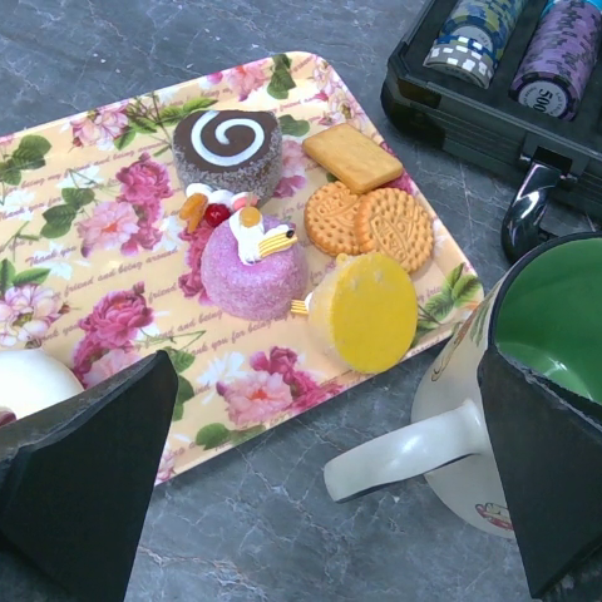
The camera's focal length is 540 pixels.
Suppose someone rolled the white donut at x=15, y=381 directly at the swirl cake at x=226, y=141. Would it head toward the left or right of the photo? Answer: Right.
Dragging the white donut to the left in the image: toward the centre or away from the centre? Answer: Away from the centre.
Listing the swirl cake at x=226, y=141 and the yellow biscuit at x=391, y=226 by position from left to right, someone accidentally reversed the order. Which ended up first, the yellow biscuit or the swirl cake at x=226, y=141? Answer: The yellow biscuit.
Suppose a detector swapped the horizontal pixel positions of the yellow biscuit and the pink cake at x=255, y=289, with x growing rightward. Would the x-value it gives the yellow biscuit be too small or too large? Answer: Too small.
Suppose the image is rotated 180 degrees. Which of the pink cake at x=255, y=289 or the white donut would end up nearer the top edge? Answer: The white donut.
